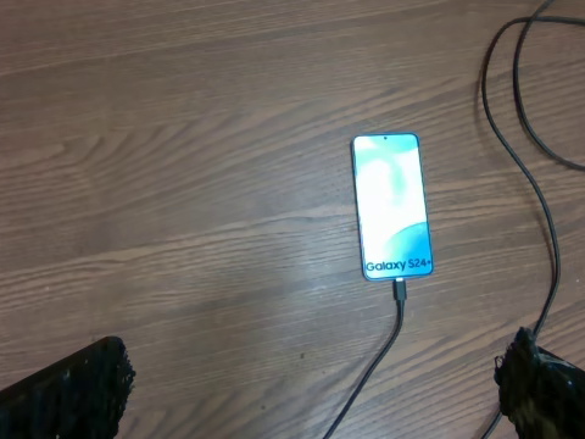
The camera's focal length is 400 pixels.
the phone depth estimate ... 0.435 m.
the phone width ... 0.075 m.
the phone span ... 0.156 m.
